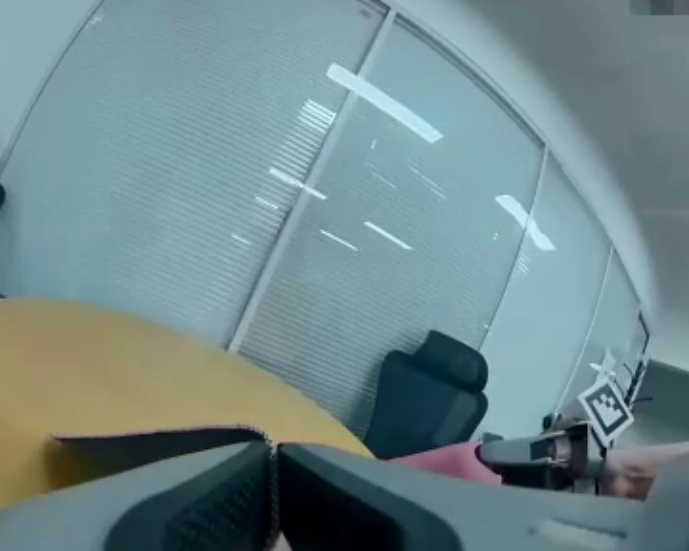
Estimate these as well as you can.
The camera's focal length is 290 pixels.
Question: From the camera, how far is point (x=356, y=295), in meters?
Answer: 1.13

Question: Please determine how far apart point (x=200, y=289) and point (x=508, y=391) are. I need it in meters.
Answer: 1.71

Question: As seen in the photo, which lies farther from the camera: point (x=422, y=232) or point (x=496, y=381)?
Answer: point (x=496, y=381)

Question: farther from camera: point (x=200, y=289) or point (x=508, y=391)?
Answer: point (x=508, y=391)

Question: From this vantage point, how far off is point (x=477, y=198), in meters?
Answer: 1.35

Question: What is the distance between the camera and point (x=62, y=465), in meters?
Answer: 0.18

